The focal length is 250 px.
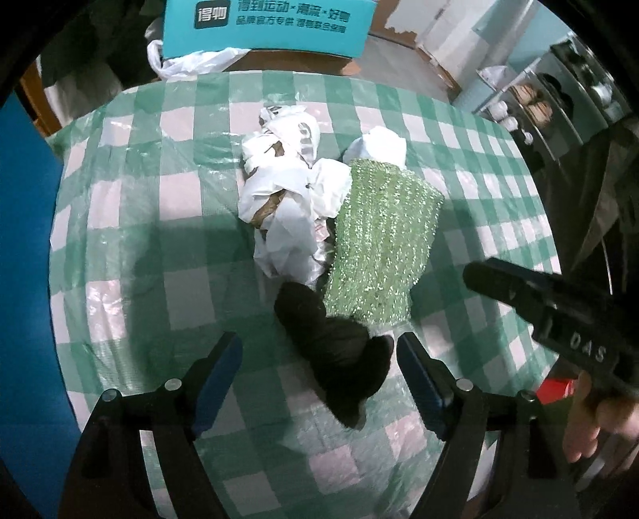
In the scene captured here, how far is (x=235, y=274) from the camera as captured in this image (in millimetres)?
146

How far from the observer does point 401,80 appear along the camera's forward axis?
0.882m

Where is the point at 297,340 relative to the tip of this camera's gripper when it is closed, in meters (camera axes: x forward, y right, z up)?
(0.007, -0.012, -0.007)

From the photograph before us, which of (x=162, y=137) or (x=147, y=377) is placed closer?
(x=147, y=377)

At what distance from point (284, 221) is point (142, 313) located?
0.100 meters

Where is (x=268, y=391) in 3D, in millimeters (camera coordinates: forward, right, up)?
(135, -31, -75)

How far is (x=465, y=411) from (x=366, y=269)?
0.103 metres

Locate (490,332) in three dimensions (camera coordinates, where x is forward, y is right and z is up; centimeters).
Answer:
(20.2, 17.9, -6.5)

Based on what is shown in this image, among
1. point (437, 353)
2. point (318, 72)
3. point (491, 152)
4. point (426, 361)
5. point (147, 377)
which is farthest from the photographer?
point (318, 72)

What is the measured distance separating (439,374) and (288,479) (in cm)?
12.8

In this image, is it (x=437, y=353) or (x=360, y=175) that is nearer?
(x=360, y=175)

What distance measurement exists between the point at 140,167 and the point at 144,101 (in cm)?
7.4

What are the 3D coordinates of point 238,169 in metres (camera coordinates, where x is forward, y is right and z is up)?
(0.159, -0.057, 0.072)

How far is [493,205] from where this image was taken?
250mm

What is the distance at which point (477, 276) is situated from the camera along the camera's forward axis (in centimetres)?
13.1

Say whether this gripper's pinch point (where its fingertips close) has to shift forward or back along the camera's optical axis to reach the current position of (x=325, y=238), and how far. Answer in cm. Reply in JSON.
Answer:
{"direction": "forward", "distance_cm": 2.2}

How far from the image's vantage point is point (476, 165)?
0.251 meters

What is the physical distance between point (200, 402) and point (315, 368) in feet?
0.254

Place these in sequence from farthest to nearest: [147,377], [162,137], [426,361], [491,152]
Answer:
1. [491,152]
2. [162,137]
3. [147,377]
4. [426,361]

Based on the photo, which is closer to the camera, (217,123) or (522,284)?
(522,284)

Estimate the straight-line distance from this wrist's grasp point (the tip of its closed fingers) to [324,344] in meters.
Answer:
0.008

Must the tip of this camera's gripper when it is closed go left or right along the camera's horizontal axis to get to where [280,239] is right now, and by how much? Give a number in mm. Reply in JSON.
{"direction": "left", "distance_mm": 19}

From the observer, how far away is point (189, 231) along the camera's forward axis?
139mm

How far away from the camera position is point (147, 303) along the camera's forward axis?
0.388ft

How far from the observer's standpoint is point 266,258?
0.130 metres

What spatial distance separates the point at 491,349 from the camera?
0.641ft

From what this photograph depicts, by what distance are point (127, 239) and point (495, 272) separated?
0.741ft
